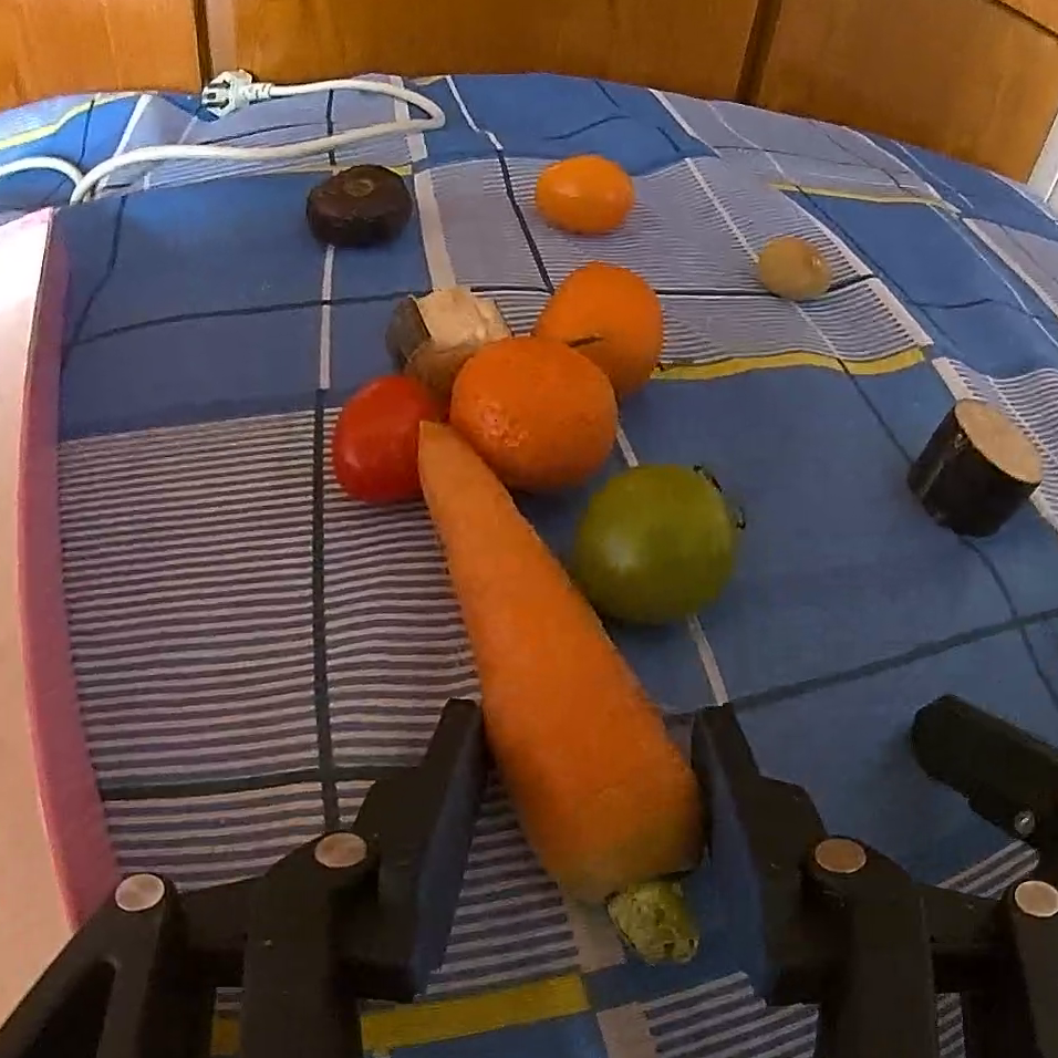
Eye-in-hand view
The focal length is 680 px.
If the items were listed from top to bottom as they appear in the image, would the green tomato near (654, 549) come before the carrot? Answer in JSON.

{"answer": "yes"}

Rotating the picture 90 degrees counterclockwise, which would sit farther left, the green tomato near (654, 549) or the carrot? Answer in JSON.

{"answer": "the green tomato"}

